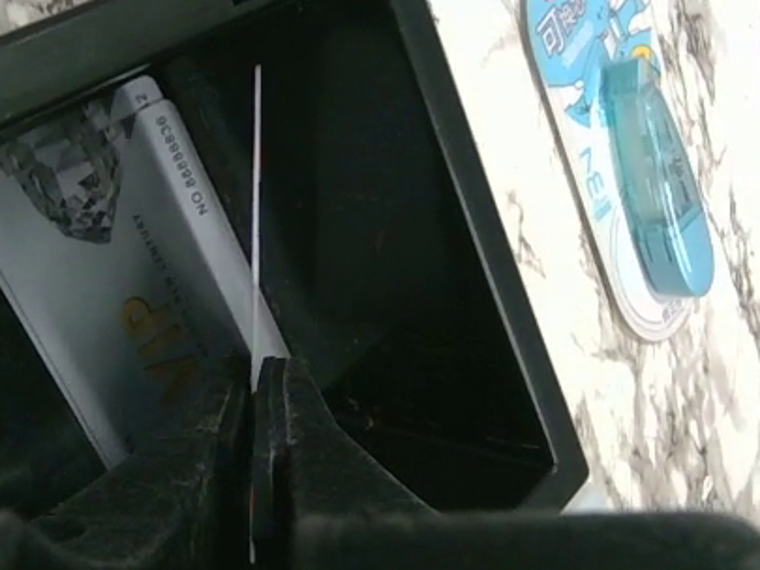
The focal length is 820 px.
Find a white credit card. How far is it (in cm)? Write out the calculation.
Location: (89, 209)
Endpoints: (23, 322), (221, 208)
Apparent size = √((221 - 23)² + (322 - 208)²) = 228 px
Actual size ≈ 5.3 cm
Distance from the camera = focal length · actual size / apparent size = 820 · 5.3 / 228 = 19.1 cm
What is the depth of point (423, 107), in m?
0.137
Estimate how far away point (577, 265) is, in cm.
29.5
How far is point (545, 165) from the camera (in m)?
0.283
